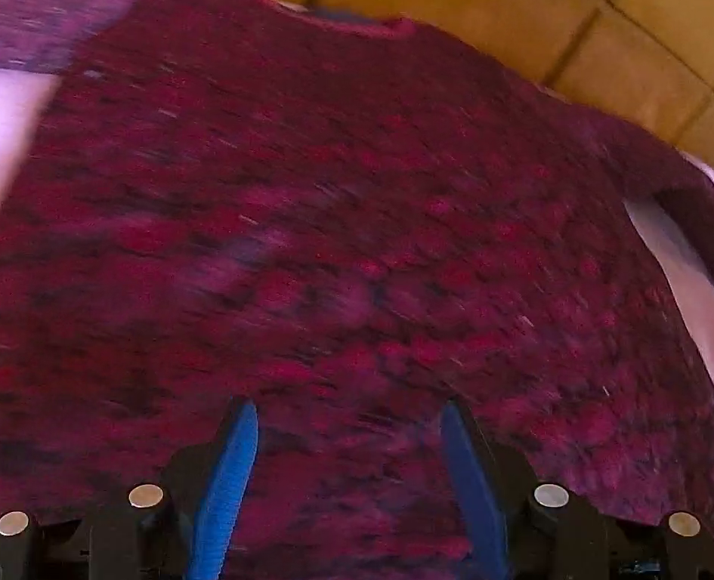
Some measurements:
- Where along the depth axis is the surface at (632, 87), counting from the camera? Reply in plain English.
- The distance from the camera to the surface at (632, 87) is 62.9 cm.
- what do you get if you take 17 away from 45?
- twenty-eight
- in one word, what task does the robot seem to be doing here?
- folding
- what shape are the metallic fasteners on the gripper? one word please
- round
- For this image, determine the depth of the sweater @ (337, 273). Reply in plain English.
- Along the camera's viewing axis, the sweater @ (337, 273) is 18.4 cm out.
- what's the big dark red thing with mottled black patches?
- a long-sleeved top
